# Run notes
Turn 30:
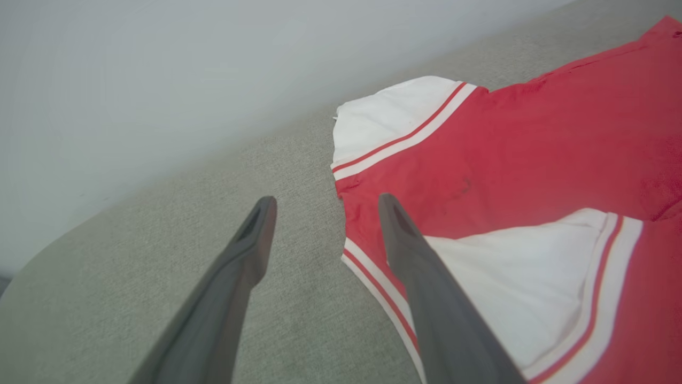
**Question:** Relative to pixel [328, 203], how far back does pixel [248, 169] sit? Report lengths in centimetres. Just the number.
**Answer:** 6

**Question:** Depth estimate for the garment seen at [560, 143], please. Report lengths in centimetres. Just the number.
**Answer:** 21

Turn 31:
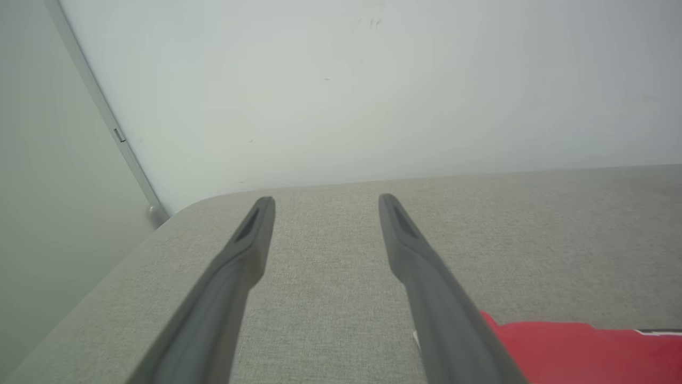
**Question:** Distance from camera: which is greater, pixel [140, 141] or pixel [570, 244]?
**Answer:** pixel [140, 141]

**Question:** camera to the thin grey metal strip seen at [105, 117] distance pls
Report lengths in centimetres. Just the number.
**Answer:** 63

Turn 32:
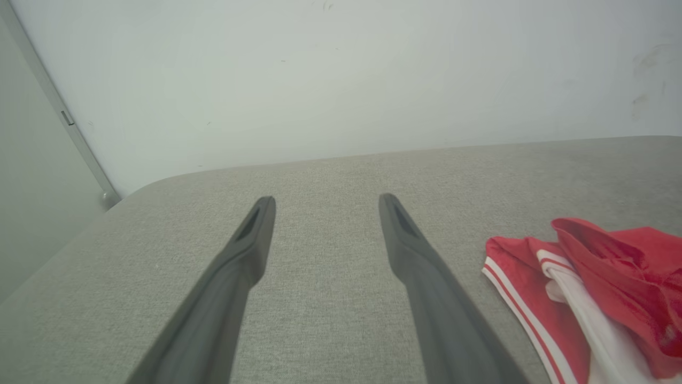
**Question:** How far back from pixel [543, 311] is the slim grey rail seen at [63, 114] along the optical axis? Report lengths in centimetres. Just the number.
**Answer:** 41

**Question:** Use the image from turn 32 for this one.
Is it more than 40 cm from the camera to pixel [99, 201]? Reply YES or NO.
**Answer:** YES.

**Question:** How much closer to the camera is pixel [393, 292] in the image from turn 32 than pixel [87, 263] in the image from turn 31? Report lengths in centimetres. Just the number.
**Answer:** 37

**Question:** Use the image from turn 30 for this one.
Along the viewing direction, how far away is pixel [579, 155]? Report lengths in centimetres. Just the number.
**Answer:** 20

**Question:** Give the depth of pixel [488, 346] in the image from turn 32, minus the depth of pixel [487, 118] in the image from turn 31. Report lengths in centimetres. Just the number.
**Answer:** -49

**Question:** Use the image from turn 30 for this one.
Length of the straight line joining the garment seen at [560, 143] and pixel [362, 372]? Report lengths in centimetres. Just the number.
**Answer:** 23

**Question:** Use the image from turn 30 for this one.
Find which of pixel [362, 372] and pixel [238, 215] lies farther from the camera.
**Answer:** pixel [238, 215]

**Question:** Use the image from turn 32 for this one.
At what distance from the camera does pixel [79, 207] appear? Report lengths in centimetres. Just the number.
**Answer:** 65

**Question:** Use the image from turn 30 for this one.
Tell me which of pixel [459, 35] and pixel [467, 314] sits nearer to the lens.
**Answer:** pixel [467, 314]

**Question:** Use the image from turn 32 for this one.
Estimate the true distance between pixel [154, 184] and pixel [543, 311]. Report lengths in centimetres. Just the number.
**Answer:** 60

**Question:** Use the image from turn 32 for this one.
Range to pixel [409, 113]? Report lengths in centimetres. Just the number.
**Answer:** 61

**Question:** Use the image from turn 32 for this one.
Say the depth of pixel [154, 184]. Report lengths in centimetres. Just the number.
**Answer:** 49

